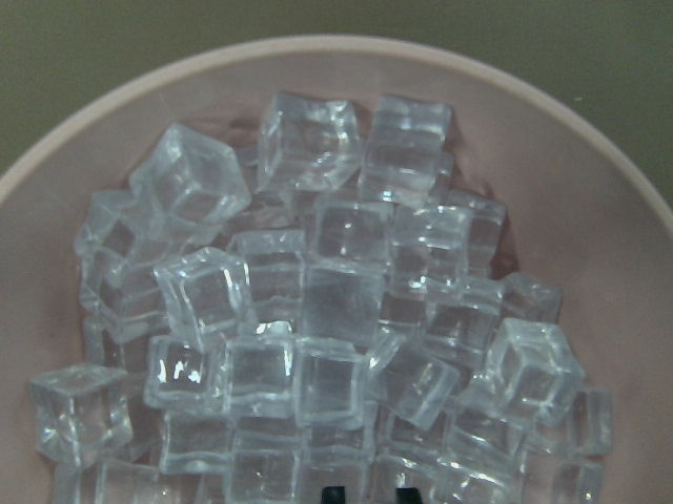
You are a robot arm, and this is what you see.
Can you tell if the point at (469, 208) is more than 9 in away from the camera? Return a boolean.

false

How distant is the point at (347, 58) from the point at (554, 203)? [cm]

About 7.5 cm apart.

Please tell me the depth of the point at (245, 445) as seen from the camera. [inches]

That's 6.1 in.

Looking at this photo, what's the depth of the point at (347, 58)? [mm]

Its depth is about 112 mm.

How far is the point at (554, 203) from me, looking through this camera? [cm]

14.2 cm, roughly.

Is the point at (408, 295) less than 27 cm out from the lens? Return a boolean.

true

